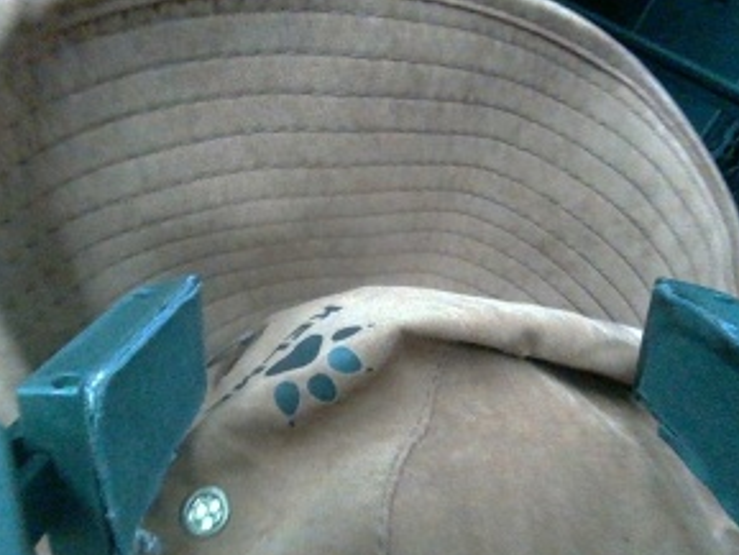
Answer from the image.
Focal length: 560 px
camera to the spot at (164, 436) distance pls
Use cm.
8.1

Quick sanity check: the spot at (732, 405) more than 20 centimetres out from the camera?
Nope.

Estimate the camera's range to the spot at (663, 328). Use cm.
8.8

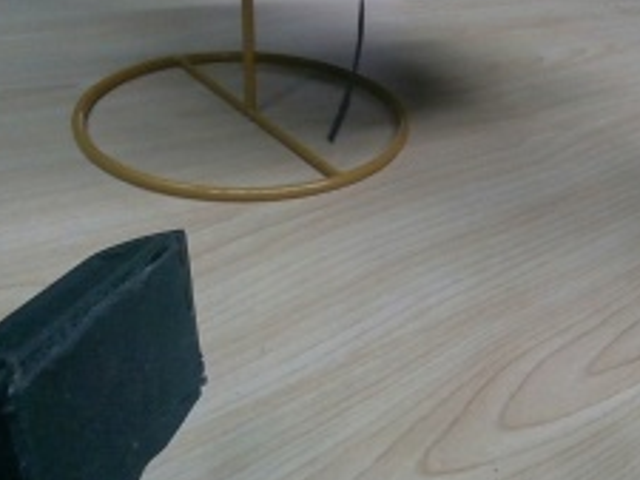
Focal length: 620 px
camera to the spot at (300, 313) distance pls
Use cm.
21.1

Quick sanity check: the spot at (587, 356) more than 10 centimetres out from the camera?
Yep.

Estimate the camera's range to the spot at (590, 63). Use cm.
42.5

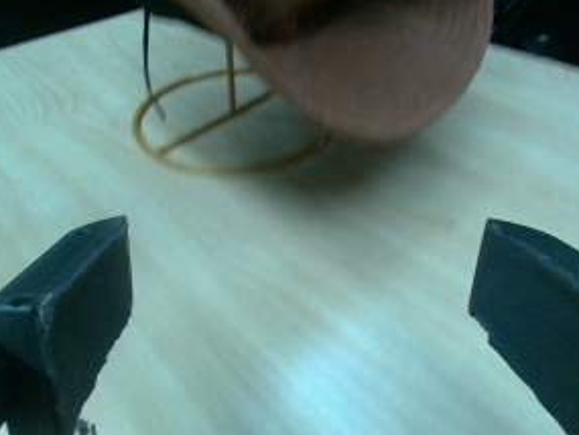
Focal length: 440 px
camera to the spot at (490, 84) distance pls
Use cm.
38.6

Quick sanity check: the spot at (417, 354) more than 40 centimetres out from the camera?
Nope.

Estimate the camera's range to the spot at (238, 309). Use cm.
21.1

